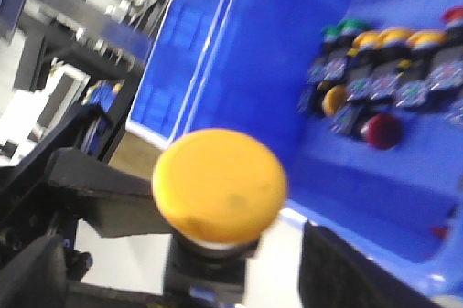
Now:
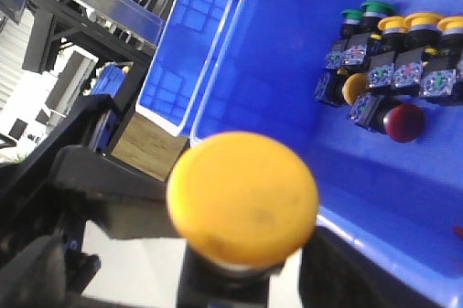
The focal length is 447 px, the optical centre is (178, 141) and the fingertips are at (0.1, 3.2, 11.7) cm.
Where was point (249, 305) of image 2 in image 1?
[228, 286]
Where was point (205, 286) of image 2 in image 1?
[188, 269]
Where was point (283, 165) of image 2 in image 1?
[255, 158]
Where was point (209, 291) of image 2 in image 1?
[192, 273]
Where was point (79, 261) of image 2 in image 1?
[71, 259]
